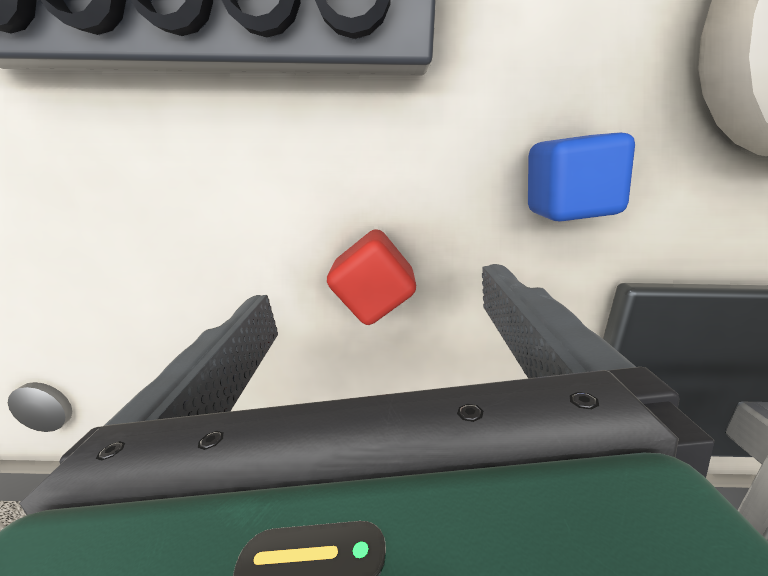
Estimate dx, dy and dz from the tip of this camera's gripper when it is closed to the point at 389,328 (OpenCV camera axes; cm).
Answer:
(0.8, 2.0, 5.0)

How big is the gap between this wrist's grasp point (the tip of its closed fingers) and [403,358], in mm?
74

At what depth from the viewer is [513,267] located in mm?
220

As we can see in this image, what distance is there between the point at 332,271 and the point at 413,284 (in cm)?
4.3

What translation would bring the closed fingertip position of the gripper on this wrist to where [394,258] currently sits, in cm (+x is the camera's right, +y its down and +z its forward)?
(1.0, -2.2, -0.2)

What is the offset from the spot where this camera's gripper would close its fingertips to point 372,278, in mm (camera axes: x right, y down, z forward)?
(-2, -12, -3)

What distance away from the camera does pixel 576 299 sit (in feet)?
0.745

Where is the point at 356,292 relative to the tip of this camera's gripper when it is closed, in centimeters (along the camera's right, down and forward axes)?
(-1.0, -0.5, 0.0)

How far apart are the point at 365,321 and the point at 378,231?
0.052m

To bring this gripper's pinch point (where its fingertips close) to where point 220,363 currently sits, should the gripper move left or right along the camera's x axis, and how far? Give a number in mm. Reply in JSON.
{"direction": "left", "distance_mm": 57}

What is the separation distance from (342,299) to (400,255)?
43 millimetres

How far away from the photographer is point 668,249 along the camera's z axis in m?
0.215

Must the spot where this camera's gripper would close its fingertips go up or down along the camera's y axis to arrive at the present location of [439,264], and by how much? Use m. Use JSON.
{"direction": "up", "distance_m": 0.022}

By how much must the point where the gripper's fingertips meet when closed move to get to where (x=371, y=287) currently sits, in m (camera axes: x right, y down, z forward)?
(-0.002, -0.007, -0.001)

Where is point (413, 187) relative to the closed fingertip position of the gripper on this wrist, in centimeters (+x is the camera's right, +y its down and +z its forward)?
(2.1, -6.5, 1.7)

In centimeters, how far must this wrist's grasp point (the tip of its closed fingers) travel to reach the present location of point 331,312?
5.6

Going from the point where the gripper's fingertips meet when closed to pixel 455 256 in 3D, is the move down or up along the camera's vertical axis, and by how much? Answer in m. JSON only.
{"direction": "up", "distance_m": 0.026}

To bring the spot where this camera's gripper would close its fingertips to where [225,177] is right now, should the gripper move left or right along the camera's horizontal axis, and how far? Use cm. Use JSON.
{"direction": "left", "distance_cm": 8.7}

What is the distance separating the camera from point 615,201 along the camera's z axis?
168 mm

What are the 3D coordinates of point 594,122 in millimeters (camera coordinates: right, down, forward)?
(113, -89, 190)
